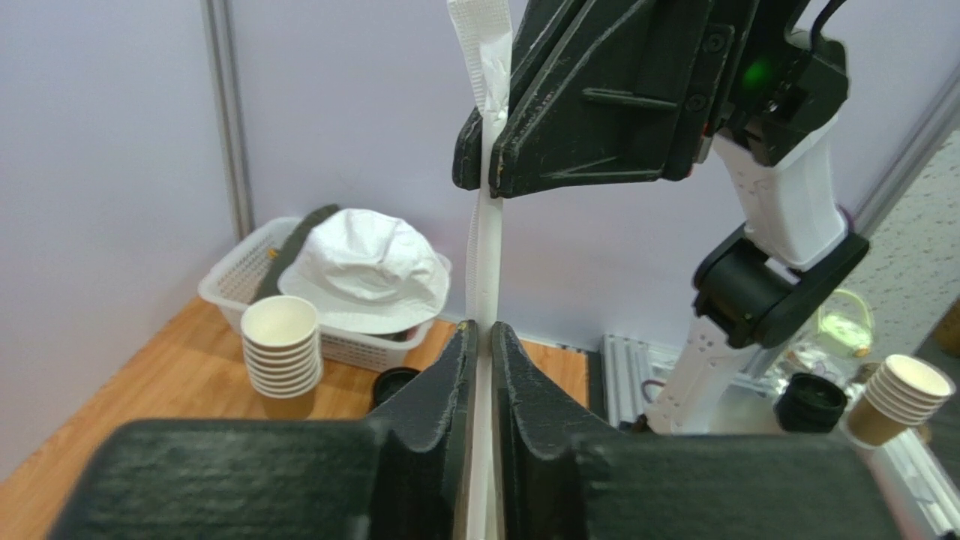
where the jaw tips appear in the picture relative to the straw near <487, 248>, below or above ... below
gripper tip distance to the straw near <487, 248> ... 29 millimetres
